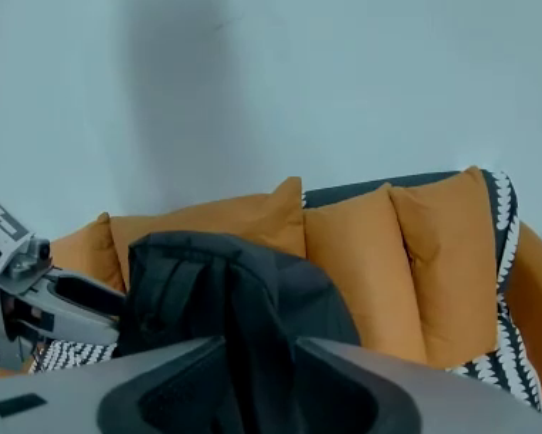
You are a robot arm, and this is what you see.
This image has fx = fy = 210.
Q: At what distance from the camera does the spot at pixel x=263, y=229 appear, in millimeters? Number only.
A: 341
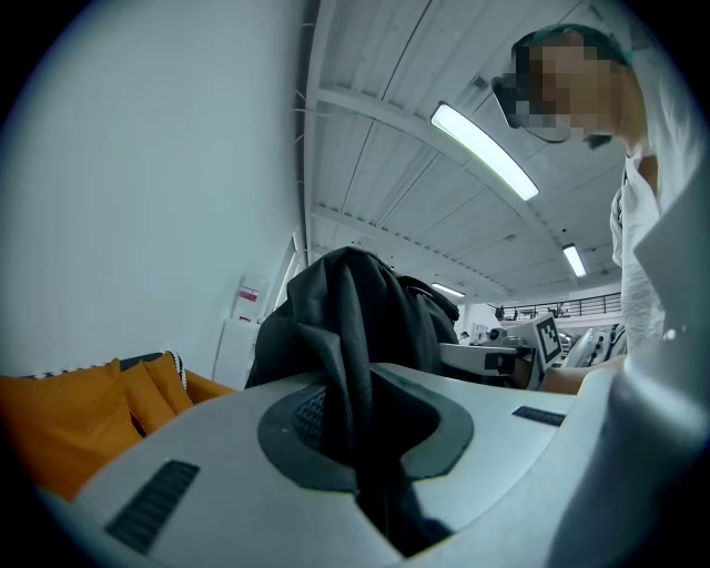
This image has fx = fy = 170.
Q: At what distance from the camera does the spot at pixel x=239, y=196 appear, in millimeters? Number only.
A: 953
